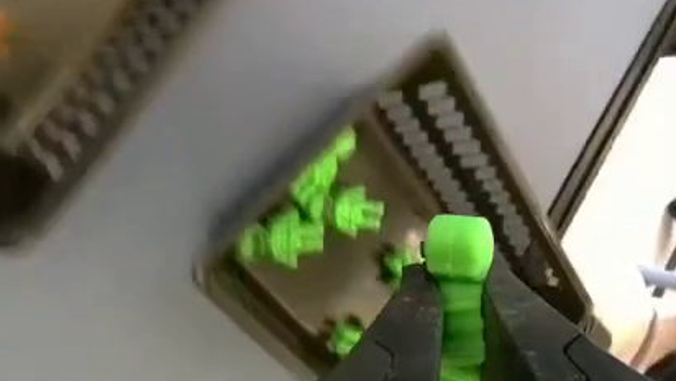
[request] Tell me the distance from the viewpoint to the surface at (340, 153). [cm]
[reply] 21.5 centimetres
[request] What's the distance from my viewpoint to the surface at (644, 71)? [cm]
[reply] 32.6 centimetres
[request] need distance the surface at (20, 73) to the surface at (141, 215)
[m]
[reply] 0.057 metres
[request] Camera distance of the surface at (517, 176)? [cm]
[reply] 20.0 centimetres
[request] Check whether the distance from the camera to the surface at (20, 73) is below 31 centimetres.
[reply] Yep
